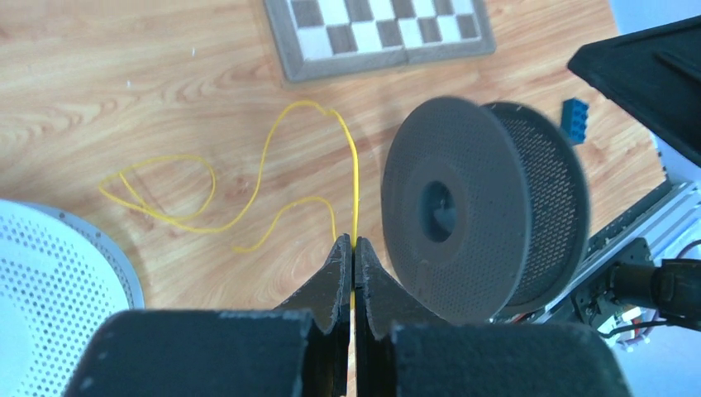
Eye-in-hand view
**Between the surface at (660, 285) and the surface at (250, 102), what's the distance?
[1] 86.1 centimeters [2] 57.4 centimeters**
2

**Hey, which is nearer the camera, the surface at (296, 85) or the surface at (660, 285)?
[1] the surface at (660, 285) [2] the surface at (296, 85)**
2

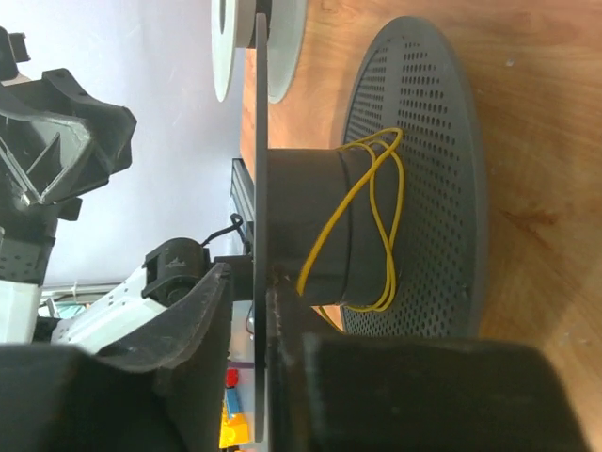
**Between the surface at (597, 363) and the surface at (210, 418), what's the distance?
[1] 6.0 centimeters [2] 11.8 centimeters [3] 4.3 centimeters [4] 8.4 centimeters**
2

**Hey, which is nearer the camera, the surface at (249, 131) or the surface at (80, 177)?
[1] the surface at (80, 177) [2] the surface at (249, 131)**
1

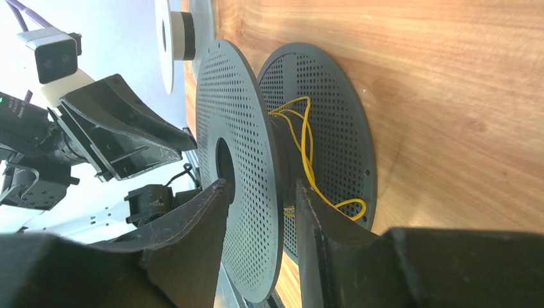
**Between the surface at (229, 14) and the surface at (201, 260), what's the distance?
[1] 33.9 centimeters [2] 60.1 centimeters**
1

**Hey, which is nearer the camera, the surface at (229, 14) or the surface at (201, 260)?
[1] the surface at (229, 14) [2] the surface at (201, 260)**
2

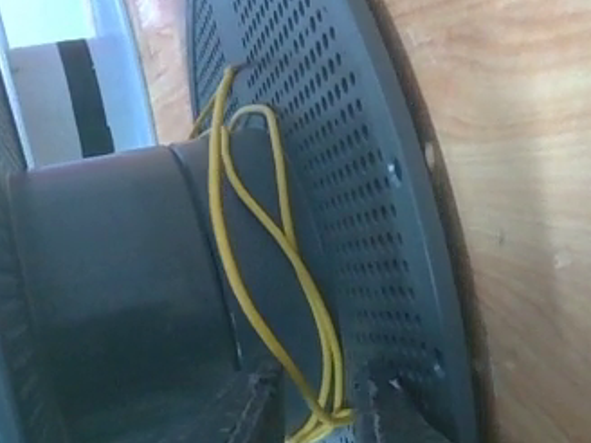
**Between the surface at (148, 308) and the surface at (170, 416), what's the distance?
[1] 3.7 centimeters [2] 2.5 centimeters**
2

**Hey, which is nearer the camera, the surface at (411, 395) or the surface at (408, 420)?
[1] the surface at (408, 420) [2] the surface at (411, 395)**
1

